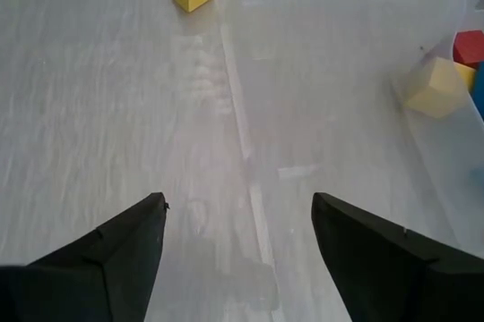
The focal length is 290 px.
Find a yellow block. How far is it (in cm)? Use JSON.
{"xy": [436, 90], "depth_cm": 21.5}
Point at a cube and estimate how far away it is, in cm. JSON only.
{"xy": [473, 50], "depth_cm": 22.2}
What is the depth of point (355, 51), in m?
0.26
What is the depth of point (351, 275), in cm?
8.2
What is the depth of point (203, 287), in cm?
19.5
